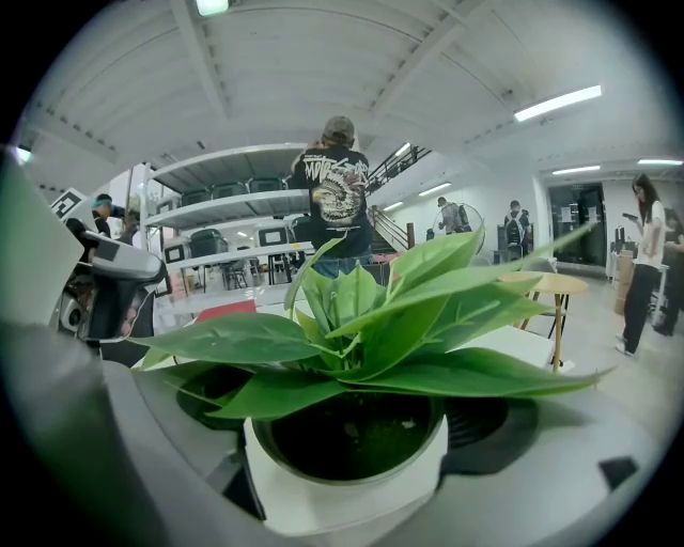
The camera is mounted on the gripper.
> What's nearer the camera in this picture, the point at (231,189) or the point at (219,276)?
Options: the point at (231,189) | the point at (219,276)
the point at (231,189)
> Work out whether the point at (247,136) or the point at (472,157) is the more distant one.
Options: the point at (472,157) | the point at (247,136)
the point at (472,157)
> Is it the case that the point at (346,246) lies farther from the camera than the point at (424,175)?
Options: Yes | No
No
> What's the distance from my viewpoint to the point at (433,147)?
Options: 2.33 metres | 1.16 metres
2.33 metres
